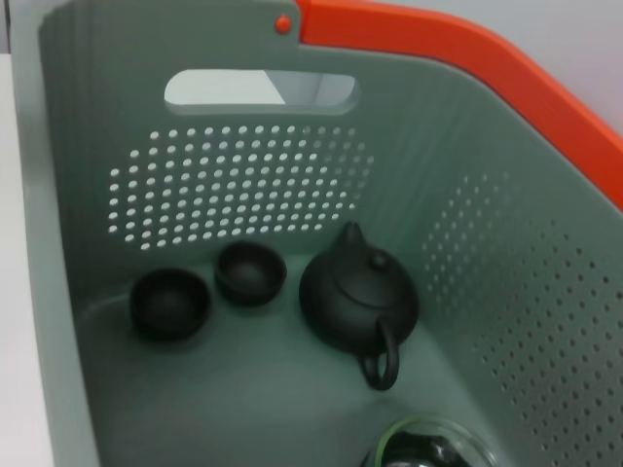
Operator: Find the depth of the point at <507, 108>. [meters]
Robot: 0.340 meters
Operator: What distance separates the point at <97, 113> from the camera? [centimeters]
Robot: 28.7 centimeters
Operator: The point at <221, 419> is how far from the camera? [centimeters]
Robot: 34.9 centimeters
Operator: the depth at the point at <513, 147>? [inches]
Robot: 13.5 inches
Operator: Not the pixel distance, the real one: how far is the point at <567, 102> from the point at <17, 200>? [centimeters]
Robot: 35.6 centimeters
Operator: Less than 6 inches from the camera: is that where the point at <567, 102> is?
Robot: no
